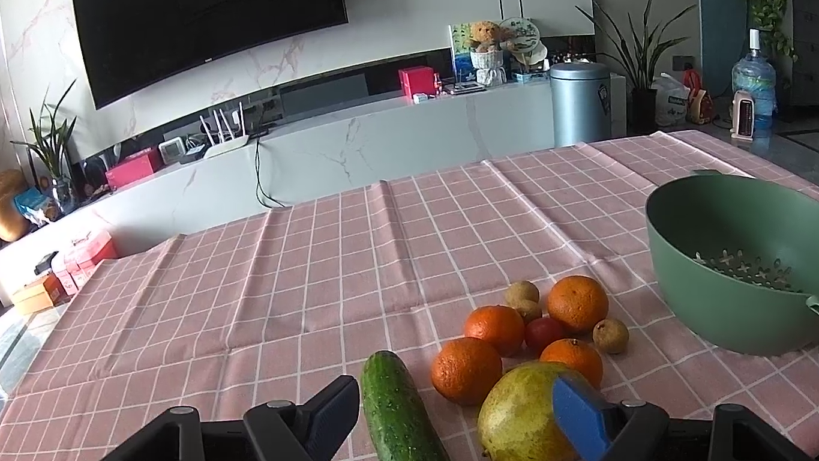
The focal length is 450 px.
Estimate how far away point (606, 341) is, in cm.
30.8
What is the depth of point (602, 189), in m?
0.566
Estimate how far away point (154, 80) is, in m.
1.472
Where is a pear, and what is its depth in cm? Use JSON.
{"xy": [521, 437], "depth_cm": 21.8}
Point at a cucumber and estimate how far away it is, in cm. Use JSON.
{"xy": [411, 454], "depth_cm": 23.1}
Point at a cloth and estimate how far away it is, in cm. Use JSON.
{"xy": [221, 321], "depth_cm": 42.2}
